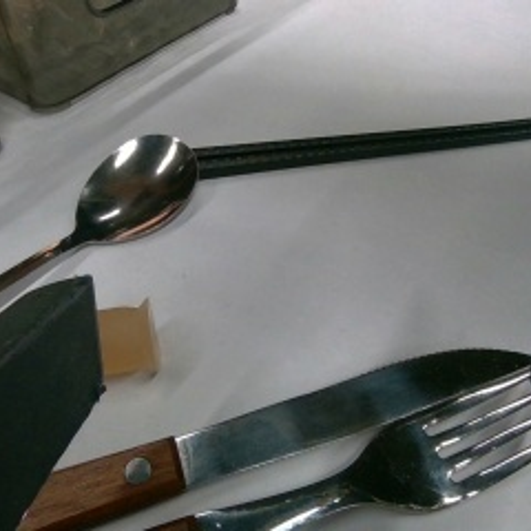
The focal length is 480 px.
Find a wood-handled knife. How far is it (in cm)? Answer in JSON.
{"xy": [337, 417], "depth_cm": 12.8}
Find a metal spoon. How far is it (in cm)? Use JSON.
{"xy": [138, 189], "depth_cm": 17.1}
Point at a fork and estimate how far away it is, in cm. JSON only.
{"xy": [436, 454], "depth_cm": 12.4}
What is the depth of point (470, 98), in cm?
24.9
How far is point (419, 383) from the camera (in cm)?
13.5
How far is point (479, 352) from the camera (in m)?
0.14
